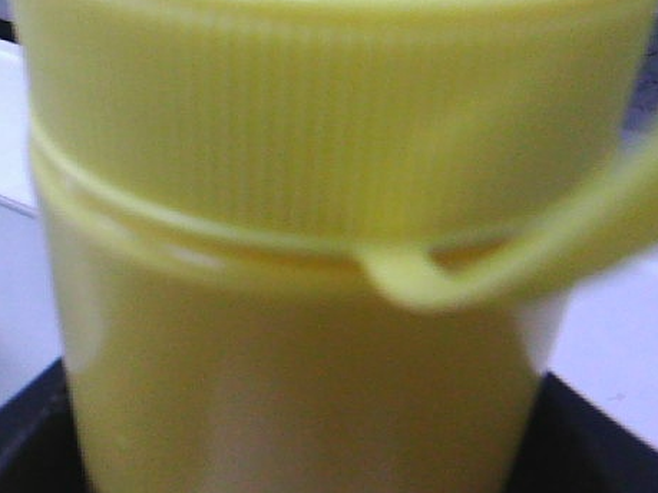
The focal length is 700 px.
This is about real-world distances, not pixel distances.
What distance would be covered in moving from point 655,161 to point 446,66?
0.321ft

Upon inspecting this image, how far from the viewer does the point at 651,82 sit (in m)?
0.279

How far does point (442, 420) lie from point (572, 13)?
3.9 cm

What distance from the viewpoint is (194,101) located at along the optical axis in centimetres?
5.0

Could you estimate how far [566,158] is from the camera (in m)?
0.069

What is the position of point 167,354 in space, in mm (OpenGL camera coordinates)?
(-14, -9, -62)

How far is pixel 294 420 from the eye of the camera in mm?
63

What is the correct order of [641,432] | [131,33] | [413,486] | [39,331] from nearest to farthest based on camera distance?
[131,33], [413,486], [39,331], [641,432]

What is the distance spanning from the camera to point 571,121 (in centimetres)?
6.6

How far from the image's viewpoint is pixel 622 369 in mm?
253

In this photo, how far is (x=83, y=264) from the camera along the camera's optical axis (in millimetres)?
64

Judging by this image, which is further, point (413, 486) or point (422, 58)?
point (413, 486)

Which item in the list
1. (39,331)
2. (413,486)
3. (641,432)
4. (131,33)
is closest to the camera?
(131,33)

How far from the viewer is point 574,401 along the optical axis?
0.084 m

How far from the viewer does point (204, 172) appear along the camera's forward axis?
0.173ft

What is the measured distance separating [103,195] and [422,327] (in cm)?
2.9

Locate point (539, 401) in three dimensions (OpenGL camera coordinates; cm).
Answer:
(2.4, -1.8, -8.5)

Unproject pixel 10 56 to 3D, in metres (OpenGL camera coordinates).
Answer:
(-0.199, 0.119, -0.428)

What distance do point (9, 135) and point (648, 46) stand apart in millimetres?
298

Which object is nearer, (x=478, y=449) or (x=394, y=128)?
(x=394, y=128)

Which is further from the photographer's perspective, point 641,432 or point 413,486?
point 641,432
